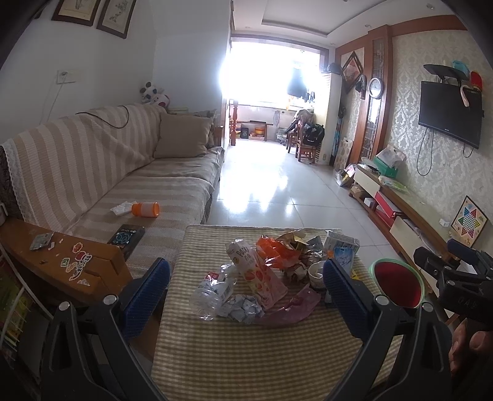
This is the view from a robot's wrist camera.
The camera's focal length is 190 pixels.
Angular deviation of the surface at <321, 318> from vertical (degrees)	90°
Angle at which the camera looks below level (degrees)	27°
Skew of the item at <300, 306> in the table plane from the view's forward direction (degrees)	56°
